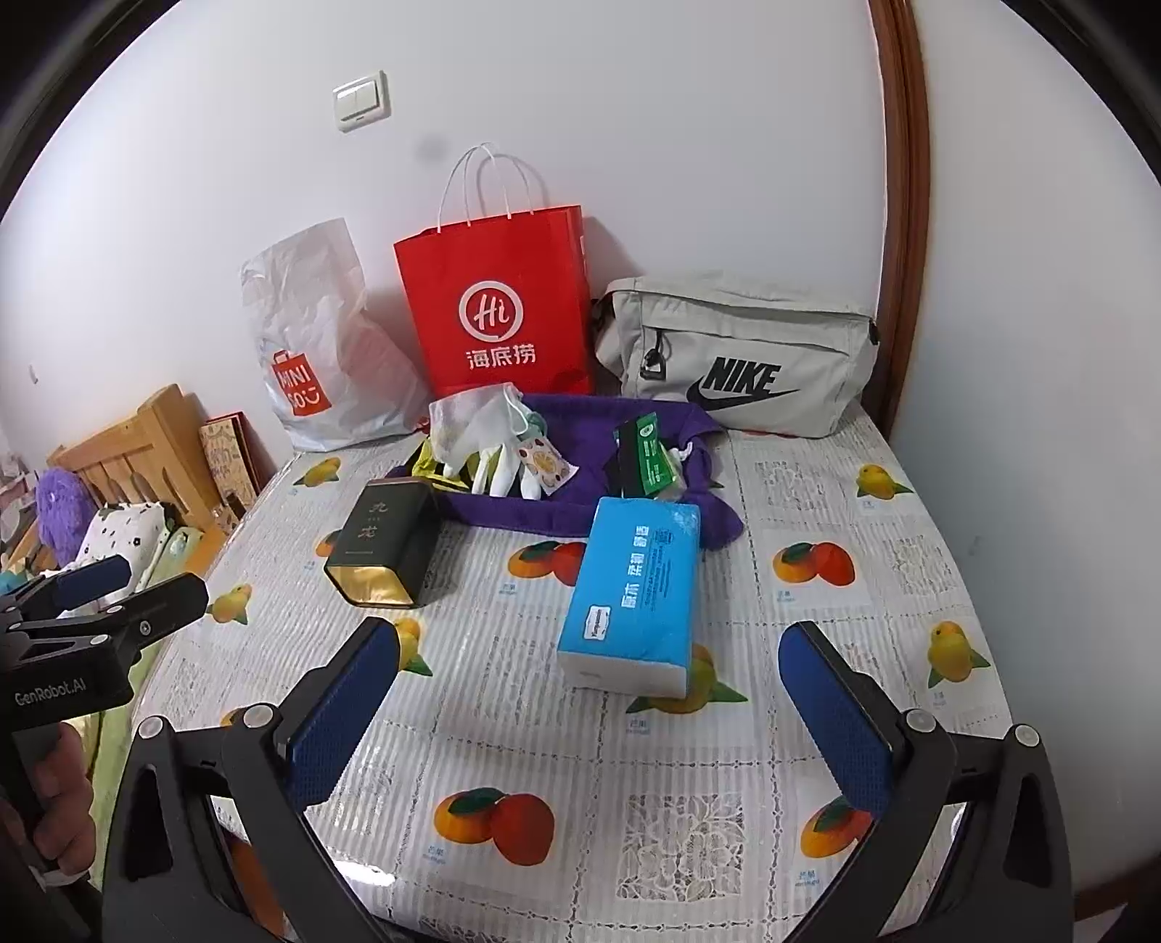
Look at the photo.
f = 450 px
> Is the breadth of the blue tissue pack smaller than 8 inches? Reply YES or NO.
YES.
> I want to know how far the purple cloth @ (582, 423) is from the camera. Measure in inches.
22.8 inches, roughly.
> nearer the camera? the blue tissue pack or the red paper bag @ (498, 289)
The blue tissue pack sits closer.
